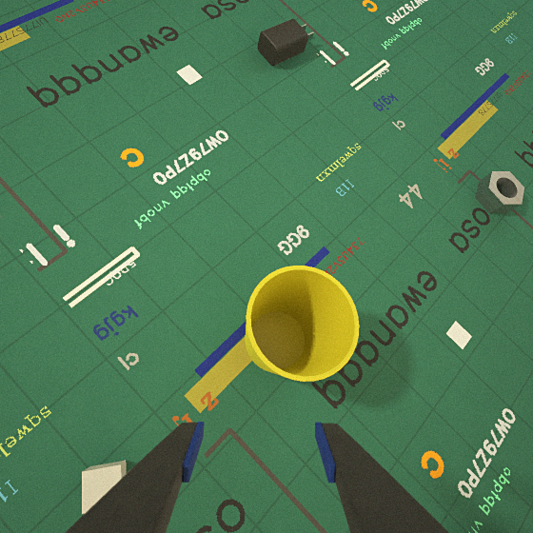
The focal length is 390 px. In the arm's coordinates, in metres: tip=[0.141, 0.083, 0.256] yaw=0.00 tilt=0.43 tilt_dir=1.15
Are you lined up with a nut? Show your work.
Nut: at (505, 187)
Where the gripper would land: (215, 415)
Error right in the image ≈ 0.296 m
Error up in the image ≈ 0.230 m
Image right, in the arm's axes = (cos(yaw), sin(yaw)) = (cos(0.00), sin(0.00)) = (1.000, 0.000)
Image up, in the arm's axes = (-sin(yaw), cos(yaw)) = (0.000, 1.000)
Move = error right * image right + error up * image up = 0.296 * (1.000, 0.000) + 0.230 * (0.000, 1.000) = (0.296, 0.230) m
Target = tip + move = (0.141, 0.083) + (0.296, 0.230) = (0.437, 0.313) m
Length of the move = sqrt(0.296^2 + 0.230^2) = 0.375 m
Lined up (within 0.02 m)? 0.375 >= 0.02, so no
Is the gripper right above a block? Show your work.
Block: at (100, 482)
Where the gripper would land: (215, 415)
Error right in the image ≈ -0.072 m
Error up in the image ≈ -0.039 m
Image right, in the arm's axes = (cos(yaw), sin(yaw)) = (cos(0.00), sin(0.00)) = (1.000, 0.000)
Image up, in the arm's axes = (-sin(yaw), cos(yaw)) = (0.000, 1.000)
Move = error right * image right + error up * image up = -0.072 * (1.000, 0.000) + (-0.039) * (0.000, 1.000) = (-0.072, -0.039) m
Target = tip + move = (0.141, 0.083) + (-0.072, -0.039) = (0.069, 0.044) m
Length of the move = sqrt((-0.072)^2 + (-0.039)^2) = 0.082 m
Lined up (within 0.02 m)? 0.082 >= 0.02, so no
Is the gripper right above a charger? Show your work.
Charger: at (283, 41)
Where the gripper would land: (215, 415)
Error right in the image ≈ 0.049 m
Error up in the image ≈ 0.363 m
Image right, in the arm's axes = (cos(yaw), sin(yaw)) = (cos(0.00), sin(0.00)) = (1.000, 0.000)
Image up, in the arm's axes = (-sin(yaw), cos(yaw)) = (0.000, 1.000)
Move = error right * image right + error up * image up = 0.049 * (1.000, 0.000) + 0.363 * (0.000, 1.000) = (0.049, 0.363) m
Target = tip + move = (0.141, 0.083) + (0.049, 0.363) = (0.190, 0.446) m
Length of the move = sqrt(0.049^2 + 0.363^2) = 0.366 m
Lined up (within 0.02 m)? 0.366 >= 0.02, so no
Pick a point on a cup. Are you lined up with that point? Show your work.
Cup: at (301, 324)
Where the gripper would land: (215, 415)
Error right in the image ≈ 0.067 m
Error up in the image ≈ 0.072 m
Image right, in the arm's axes = (cos(yaw), sin(yaw)) = (cos(0.00), sin(0.00)) = (1.000, 0.000)
Image up, in the arm's axes = (-sin(yaw), cos(yaw)) = (0.000, 1.000)
Move = error right * image right + error up * image up = 0.067 * (1.000, 0.000) + 0.072 * (0.000, 1.000) = (0.067, 0.072) m
Target = tip + move = (0.141, 0.083) + (0.067, 0.072) = (0.208, 0.155) m
Length of the move = sqrt(0.067^2 + 0.072^2) = 0.098 m
Lined up (within 0.02 m)? 0.098 >= 0.02, so no
